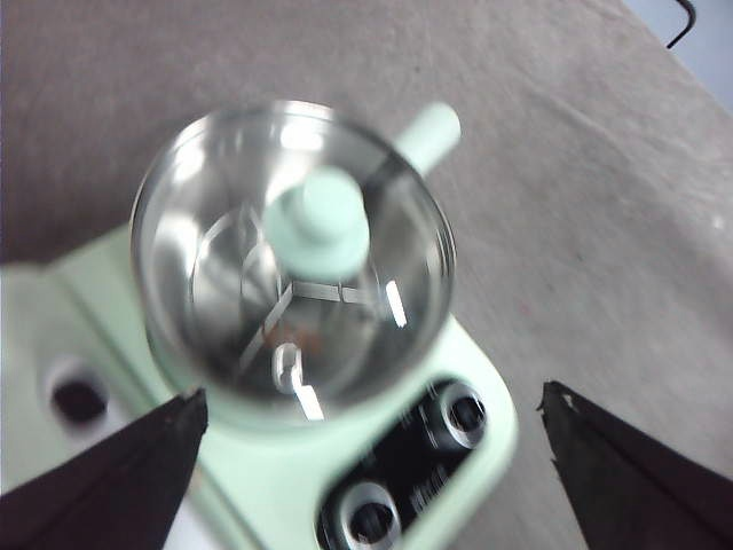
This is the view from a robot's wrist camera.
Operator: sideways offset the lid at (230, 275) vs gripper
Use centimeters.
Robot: left 7.2 centimeters
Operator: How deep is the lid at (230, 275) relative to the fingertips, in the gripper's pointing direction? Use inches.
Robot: roughly 5.3 inches
